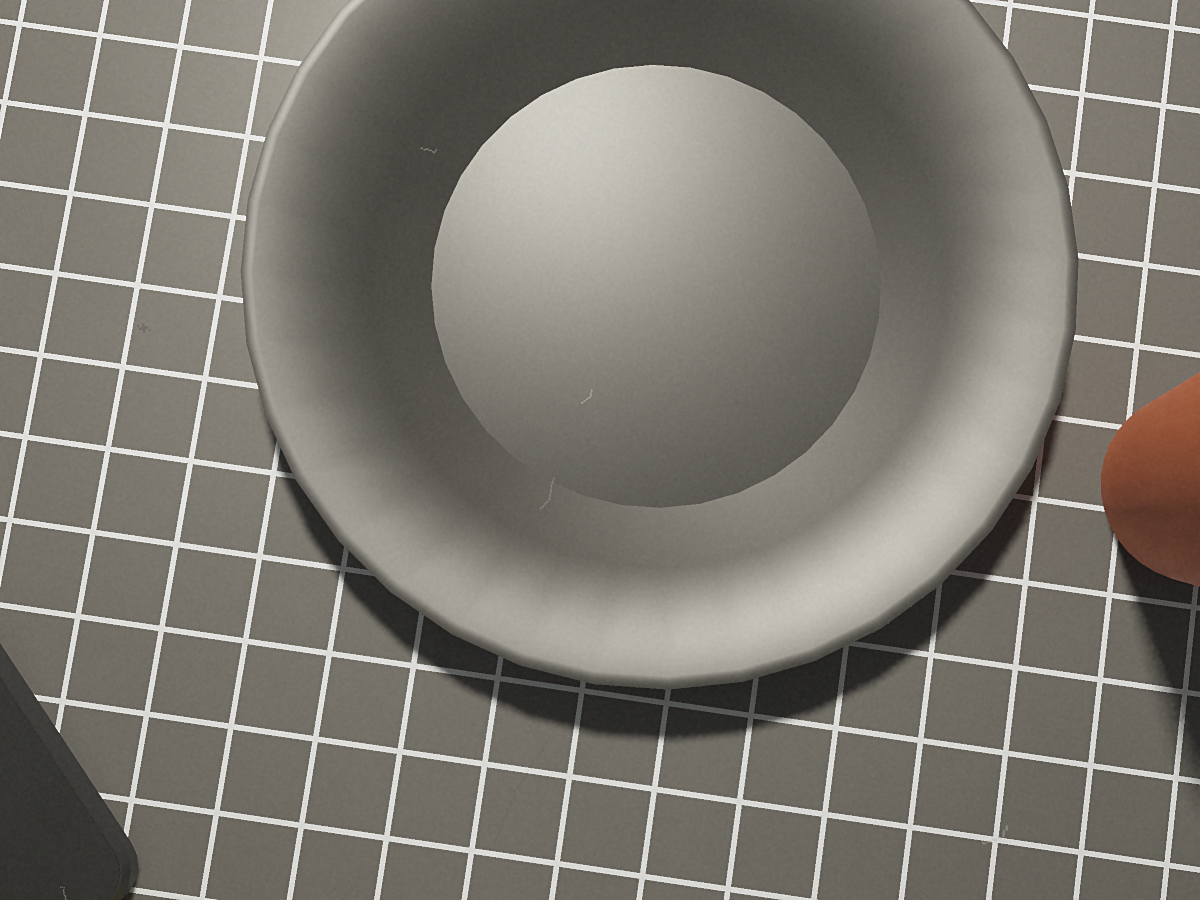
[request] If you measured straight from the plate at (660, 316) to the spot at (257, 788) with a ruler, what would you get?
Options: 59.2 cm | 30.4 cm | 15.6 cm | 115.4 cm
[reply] 15.6 cm
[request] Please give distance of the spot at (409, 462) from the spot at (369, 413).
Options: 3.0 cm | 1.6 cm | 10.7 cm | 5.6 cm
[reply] 1.6 cm
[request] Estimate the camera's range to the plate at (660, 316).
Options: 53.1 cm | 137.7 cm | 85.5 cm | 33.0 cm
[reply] 33.0 cm
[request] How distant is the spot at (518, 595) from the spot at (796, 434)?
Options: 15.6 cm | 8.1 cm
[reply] 8.1 cm
